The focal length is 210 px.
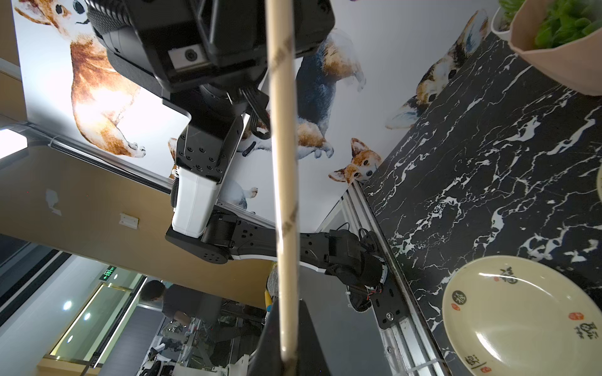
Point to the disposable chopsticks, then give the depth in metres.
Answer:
(284, 195), 0.052 metres

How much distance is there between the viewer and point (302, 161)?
66.6cm

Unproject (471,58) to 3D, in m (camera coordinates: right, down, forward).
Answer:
(0.399, -0.274, 0.466)

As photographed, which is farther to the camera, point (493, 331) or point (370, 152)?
point (370, 152)

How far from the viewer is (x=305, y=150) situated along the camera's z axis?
0.646 m

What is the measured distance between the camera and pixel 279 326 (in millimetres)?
66

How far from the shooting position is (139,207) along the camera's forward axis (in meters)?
0.891

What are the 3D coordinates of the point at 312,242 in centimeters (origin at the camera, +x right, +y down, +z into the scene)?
(3.9, 9.4, 41.4)

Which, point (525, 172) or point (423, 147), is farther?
point (423, 147)

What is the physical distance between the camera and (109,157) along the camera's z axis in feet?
2.074

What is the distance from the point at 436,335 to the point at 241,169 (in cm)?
59.1

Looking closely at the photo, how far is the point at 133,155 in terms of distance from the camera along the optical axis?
0.632m

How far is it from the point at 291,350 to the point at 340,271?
14.59 inches

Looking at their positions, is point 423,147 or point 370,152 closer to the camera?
point 423,147

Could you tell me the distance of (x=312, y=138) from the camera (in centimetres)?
62.4

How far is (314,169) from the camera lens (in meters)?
0.683

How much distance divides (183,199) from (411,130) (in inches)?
21.93

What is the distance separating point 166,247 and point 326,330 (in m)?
0.847
